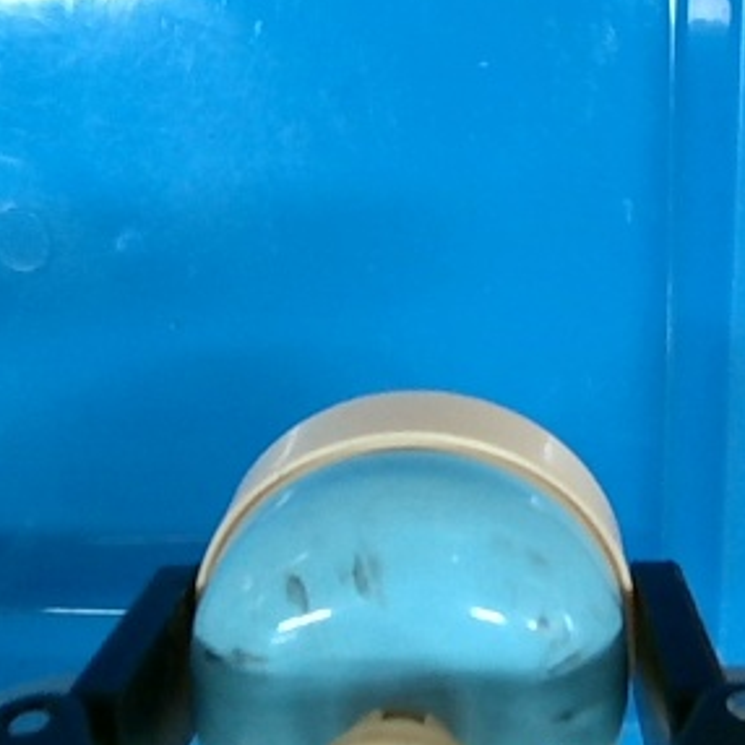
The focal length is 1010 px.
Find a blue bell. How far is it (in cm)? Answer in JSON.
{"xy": [399, 558], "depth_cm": 12.0}
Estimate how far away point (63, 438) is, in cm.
27.6
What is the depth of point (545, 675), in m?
0.119
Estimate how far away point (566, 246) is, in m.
0.258
